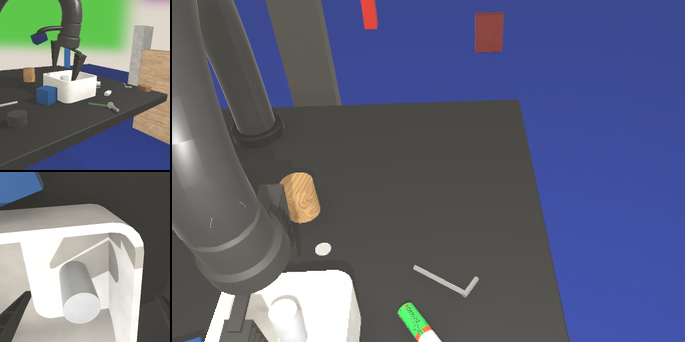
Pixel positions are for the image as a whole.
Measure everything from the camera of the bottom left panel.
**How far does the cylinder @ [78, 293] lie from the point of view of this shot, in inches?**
5.7 inches

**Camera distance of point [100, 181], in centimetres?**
17.0 centimetres

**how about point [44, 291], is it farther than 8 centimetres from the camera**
Yes

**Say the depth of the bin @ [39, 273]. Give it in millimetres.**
194 millimetres

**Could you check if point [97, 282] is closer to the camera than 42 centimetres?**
Yes

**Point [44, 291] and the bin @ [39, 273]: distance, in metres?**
0.023 metres

